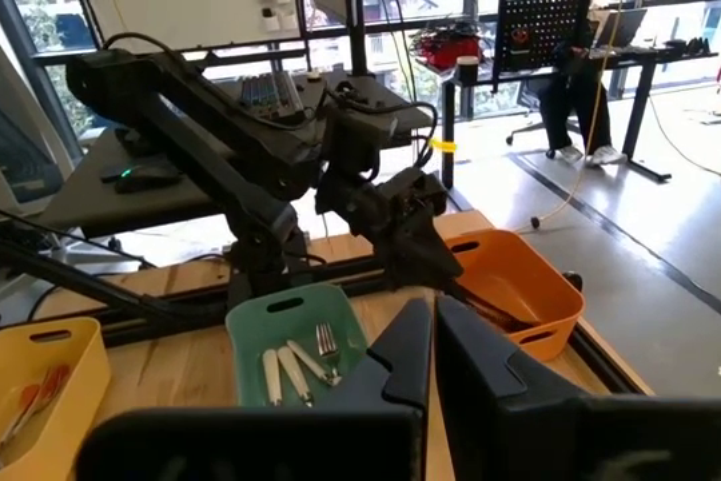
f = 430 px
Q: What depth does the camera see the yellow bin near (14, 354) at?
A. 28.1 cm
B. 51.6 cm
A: B.
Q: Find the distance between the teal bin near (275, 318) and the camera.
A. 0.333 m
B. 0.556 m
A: B.
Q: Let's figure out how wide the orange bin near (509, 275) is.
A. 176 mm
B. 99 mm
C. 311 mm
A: B.
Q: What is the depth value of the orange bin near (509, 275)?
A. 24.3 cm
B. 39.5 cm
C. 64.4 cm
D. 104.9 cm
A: C.
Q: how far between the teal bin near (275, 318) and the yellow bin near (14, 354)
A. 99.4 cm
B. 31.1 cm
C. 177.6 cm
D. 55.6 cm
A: B.
